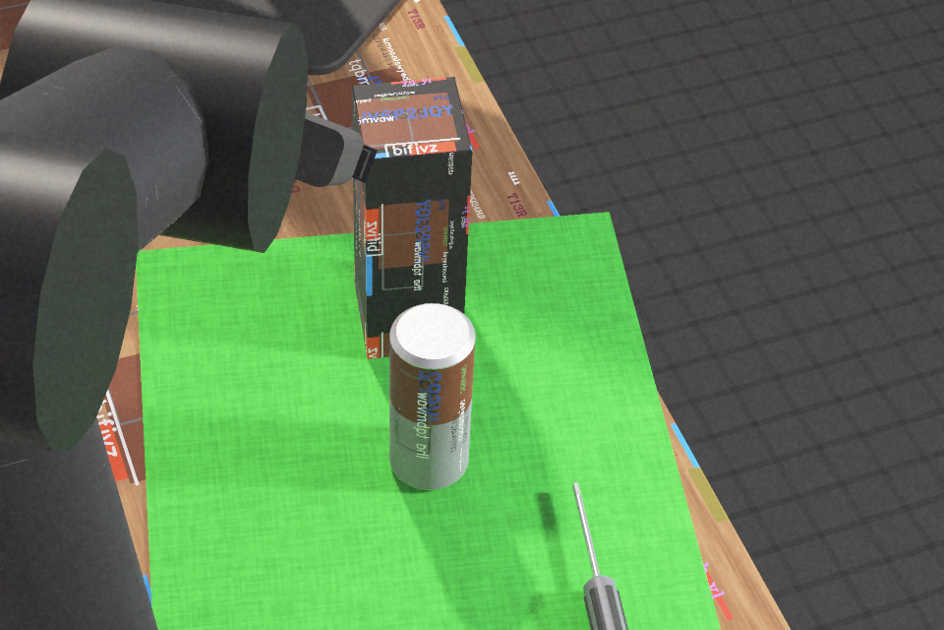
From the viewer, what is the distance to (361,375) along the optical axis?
1.35 m

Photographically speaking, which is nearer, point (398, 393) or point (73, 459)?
point (73, 459)

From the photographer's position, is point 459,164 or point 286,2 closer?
point 459,164

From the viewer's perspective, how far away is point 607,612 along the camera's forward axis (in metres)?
1.21

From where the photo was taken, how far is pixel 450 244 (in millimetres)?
1286

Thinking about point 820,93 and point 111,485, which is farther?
point 820,93

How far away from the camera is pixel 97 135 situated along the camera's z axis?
0.67 metres

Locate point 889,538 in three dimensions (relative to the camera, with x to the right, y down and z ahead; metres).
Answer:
(0.499, 0.267, 2.329)

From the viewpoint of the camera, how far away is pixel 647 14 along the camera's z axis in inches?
116.02

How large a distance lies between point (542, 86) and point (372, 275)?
1.58m

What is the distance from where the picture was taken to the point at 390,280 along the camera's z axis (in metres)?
1.30

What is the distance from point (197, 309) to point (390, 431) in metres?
0.20

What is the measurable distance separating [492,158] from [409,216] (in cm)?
25.3

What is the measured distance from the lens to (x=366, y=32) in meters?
1.58

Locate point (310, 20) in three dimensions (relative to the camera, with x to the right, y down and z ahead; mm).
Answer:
(-131, -239, 1582)

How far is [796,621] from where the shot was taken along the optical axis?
7.374ft

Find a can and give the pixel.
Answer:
(431, 395)

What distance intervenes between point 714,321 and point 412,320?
1.38m
